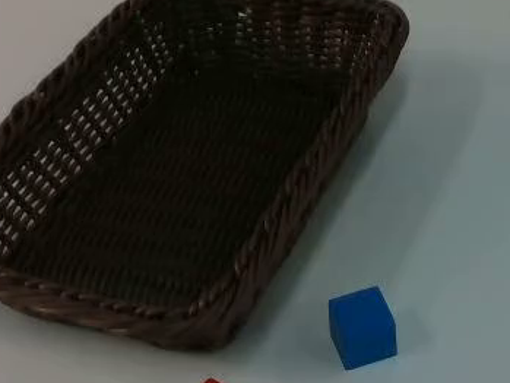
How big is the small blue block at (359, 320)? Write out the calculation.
Physical size ≈ 3.9 cm
Opposite edges: (351, 294), (373, 362)
Size in pixels = √((373 − 351)² + (362 − 294)²) = 71 px
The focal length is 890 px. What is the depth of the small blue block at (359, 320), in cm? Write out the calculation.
Distance from the camera = focal length × physical size / size in pixels = 890 × 3.9 / 71 = 48.9 cm
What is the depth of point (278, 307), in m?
0.511
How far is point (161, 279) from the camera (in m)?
0.514
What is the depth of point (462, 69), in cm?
65.0
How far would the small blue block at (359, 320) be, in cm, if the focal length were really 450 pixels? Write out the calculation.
Distance from the camera = focal length × physical size / size in pixels = 450 × 3.9 / 71 = 24.7 cm
